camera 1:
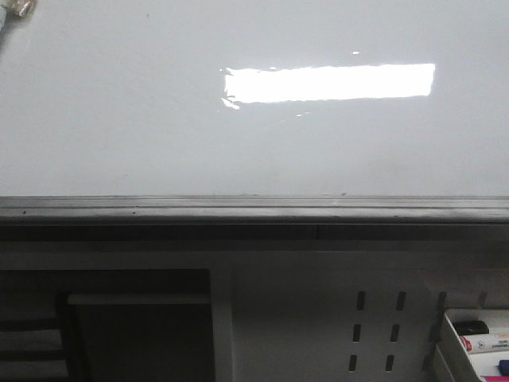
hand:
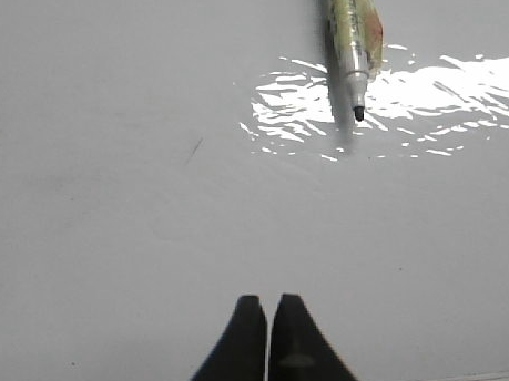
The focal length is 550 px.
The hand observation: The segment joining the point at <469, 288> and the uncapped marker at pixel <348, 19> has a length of 0.148 m.
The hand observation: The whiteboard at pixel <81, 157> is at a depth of 0.285 m.
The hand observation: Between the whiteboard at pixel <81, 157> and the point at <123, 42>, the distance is 0.072 m.
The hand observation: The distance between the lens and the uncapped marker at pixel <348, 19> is 0.286 m.
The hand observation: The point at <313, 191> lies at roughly 0.277 m from the camera.
